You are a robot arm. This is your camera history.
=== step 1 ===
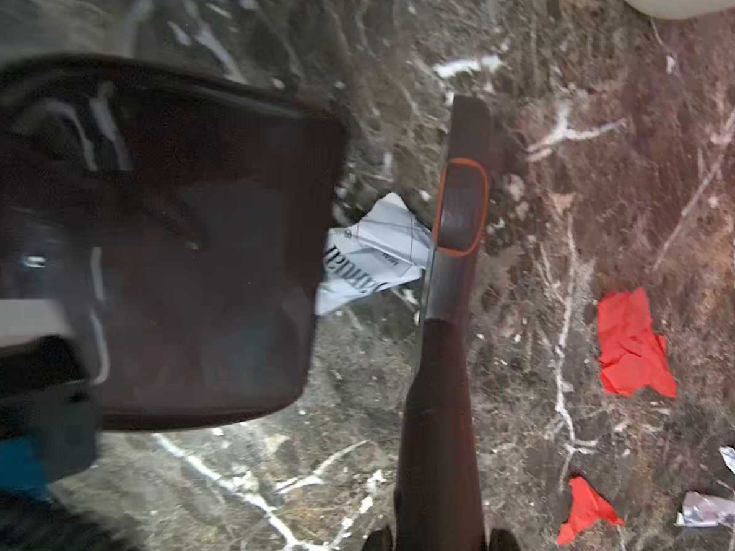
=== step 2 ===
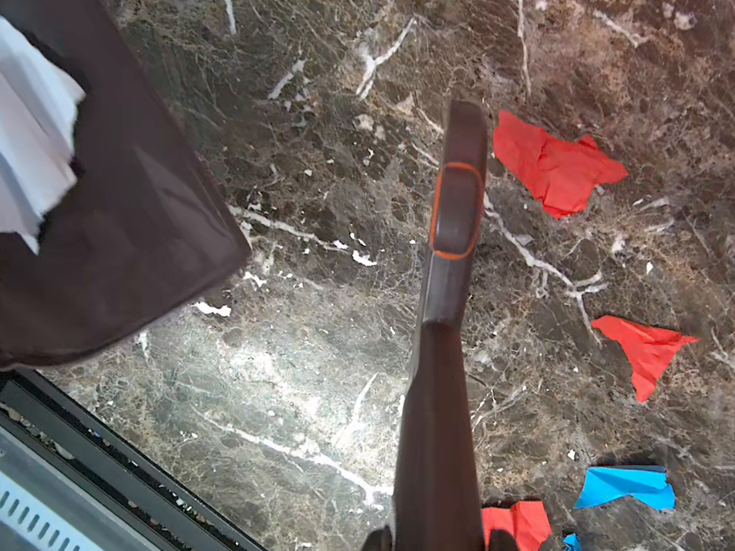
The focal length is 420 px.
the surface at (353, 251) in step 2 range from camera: 14.0 inches
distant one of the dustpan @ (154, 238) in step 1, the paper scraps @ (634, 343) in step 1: the paper scraps
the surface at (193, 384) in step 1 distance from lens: 9.7 inches
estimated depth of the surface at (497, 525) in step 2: 12.6 inches
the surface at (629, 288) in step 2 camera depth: 12.2 inches
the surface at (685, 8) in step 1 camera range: 8.1 inches
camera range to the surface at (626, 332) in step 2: 11.9 inches
